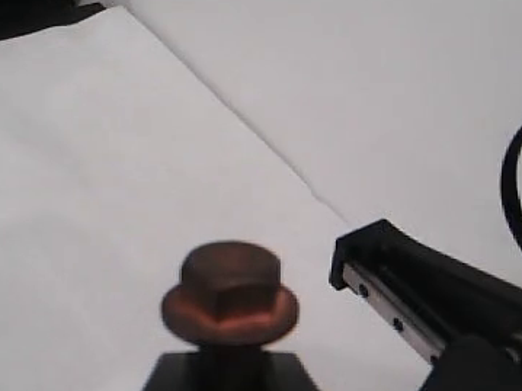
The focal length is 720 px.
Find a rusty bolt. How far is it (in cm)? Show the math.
Pixel: (229, 300)
Edge pixels: (229, 242), (229, 345)
Apparent size = 345 - 242 = 103 px
Actual size ≈ 1.5 cm
Depth = focal length × actual size / apparent size = 720 × 1.5 / 103 = 10.5 cm
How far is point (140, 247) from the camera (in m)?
0.608
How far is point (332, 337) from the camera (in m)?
0.670
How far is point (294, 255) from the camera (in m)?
0.722
